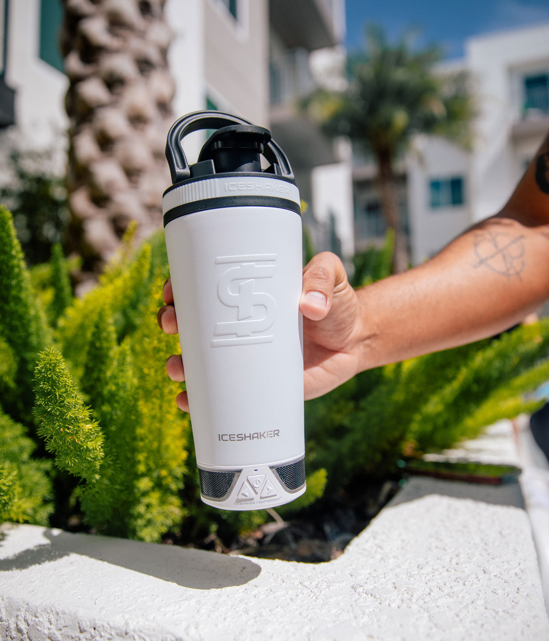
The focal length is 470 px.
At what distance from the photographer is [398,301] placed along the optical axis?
1027mm

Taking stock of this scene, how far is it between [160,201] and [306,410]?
1272mm

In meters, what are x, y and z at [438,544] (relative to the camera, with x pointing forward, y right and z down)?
(0.83, 0.29, 0.39)

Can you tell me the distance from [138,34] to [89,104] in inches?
15.1

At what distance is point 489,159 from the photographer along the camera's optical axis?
16.4m

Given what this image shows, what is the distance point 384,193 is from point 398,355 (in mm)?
13035

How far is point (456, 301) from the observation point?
1026 millimetres

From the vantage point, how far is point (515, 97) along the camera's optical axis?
664 inches

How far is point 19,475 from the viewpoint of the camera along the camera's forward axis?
2.69 ft

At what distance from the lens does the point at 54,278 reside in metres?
1.36

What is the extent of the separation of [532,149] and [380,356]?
18.8 metres

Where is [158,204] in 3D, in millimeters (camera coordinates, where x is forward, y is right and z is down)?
(2016, -493, -491)

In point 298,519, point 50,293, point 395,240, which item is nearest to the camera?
point 298,519

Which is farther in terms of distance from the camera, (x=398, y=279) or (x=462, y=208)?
(x=462, y=208)

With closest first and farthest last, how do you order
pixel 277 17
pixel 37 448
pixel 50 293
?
pixel 37 448, pixel 50 293, pixel 277 17

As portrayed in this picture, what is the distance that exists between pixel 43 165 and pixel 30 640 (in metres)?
4.57

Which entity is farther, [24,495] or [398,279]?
[398,279]

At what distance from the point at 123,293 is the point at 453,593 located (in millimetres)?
877

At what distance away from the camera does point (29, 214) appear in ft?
12.3

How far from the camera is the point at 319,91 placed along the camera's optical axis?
11359 millimetres

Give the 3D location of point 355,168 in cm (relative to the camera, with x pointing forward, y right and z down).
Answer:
(2086, 357, -668)

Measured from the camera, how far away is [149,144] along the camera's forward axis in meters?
2.03

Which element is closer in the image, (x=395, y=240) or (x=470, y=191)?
(x=395, y=240)
